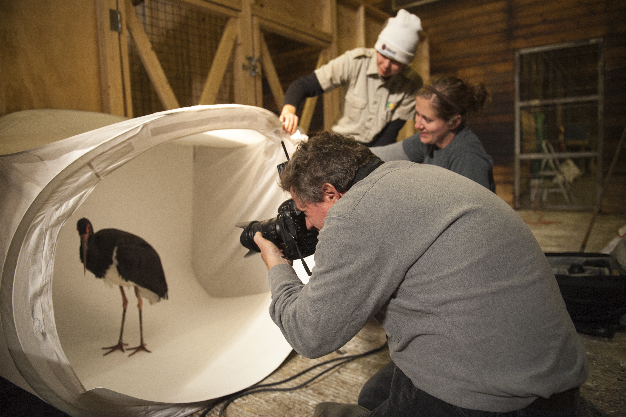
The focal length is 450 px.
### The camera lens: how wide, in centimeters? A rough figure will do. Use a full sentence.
For the camera lens, the width is 8 cm.

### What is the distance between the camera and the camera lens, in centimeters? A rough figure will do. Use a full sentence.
Seen from the camera, the camera lens lies at a depth of 117 cm.

